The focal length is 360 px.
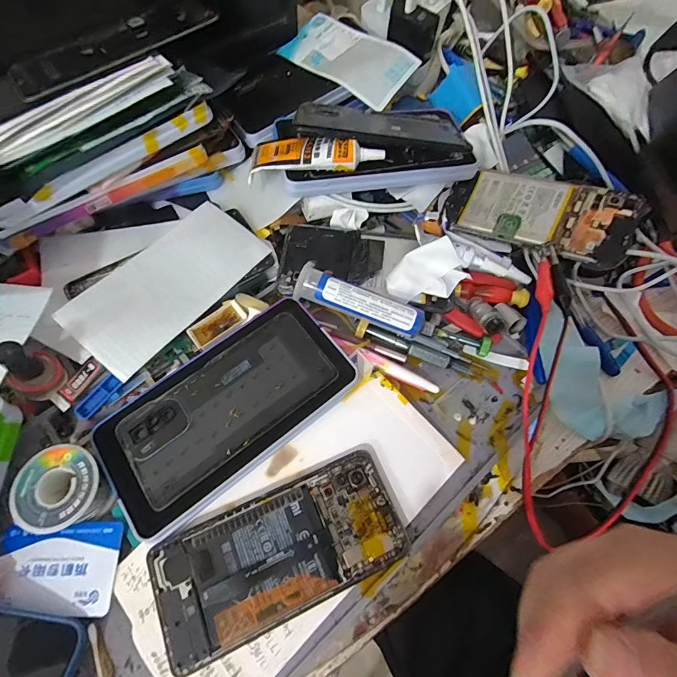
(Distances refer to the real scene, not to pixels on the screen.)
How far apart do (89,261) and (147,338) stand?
0.100m

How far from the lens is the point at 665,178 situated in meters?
0.360

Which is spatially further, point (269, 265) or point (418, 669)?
point (418, 669)

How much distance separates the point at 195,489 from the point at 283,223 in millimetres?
249

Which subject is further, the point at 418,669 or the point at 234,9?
the point at 418,669

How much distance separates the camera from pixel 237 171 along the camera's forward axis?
1.230ft

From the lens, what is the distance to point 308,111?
36.5 centimetres

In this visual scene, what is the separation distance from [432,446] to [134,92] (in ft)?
1.177

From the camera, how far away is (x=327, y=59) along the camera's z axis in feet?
1.292

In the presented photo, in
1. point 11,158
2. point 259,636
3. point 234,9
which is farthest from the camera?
point 234,9

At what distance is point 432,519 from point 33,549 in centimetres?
28.0

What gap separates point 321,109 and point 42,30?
0.239 m

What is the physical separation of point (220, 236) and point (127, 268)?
8.3 centimetres

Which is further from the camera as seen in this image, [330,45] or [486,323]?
[330,45]

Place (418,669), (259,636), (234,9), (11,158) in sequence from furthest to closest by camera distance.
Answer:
(418,669) → (234,9) → (11,158) → (259,636)

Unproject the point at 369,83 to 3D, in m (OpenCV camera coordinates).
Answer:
(0.033, -0.268, 0.384)

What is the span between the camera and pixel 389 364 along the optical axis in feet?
0.985

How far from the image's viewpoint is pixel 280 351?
296 millimetres

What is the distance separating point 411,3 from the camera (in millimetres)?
385

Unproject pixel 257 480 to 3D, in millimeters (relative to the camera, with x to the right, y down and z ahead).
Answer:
(-59, 104, 267)

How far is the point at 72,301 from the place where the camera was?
0.291 meters

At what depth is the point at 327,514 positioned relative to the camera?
25.5 centimetres

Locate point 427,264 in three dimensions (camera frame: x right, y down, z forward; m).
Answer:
(0.076, -0.063, 0.314)
